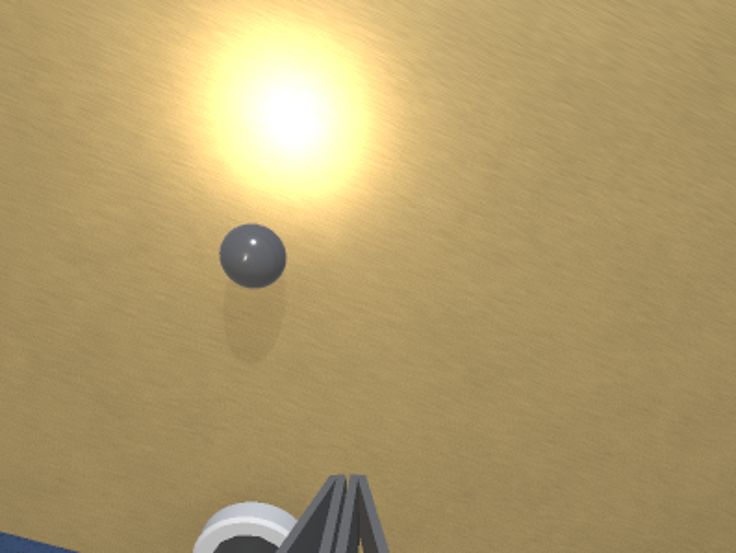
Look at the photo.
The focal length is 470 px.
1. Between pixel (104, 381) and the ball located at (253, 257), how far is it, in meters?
About 0.163m.
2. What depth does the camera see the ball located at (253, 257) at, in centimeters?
About 28.2cm.
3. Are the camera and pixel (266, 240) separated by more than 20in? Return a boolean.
False
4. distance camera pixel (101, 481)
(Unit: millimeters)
About 363mm.
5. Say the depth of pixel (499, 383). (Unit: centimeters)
About 33.0cm.
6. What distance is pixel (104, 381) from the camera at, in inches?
About 13.6in.
